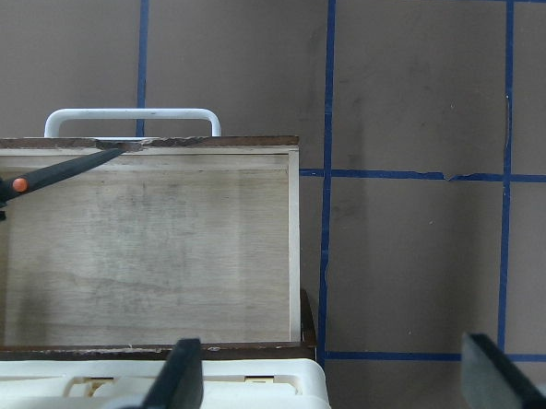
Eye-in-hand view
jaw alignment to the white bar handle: Left by 238 mm; up by 106 mm
